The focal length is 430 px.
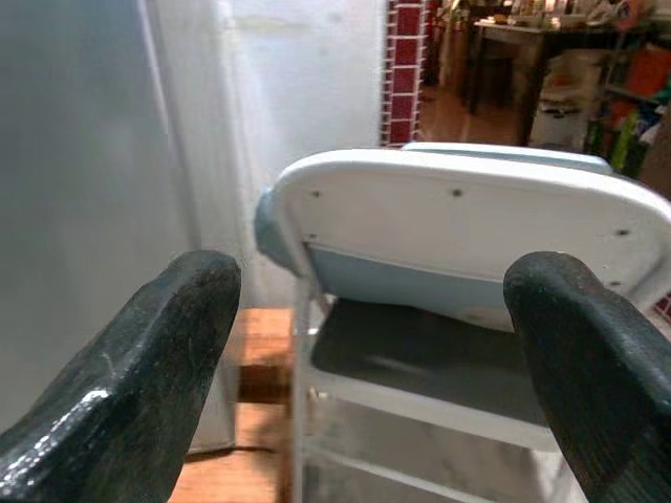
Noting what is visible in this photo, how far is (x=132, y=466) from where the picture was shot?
0.201ft

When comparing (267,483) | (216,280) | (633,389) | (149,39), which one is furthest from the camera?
(267,483)

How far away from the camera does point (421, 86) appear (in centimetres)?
87.7

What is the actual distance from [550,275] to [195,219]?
499 mm

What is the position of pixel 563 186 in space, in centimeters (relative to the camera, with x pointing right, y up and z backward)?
(19.5, 5.2, -35.0)

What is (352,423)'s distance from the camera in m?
0.833

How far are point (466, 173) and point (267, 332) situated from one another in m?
0.774

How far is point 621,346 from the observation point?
2.51 inches

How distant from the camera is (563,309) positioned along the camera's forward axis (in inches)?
3.05

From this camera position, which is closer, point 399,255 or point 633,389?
point 633,389

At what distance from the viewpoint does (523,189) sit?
0.362 metres

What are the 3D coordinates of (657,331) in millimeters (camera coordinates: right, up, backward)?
(53, -13, -67)

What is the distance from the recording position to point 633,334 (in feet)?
0.214

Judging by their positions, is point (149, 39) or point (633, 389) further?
point (149, 39)

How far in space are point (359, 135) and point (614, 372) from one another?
0.938m

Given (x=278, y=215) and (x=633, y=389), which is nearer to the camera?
(x=633, y=389)

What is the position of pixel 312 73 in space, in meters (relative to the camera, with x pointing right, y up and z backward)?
(-0.037, 0.366, -0.889)

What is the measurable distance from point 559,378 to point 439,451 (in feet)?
2.822

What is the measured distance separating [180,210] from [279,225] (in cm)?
11.9

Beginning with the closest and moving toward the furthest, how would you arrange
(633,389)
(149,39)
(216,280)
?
1. (633,389)
2. (216,280)
3. (149,39)

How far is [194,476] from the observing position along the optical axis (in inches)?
30.52

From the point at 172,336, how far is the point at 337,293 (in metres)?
0.564

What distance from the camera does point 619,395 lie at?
0.062m
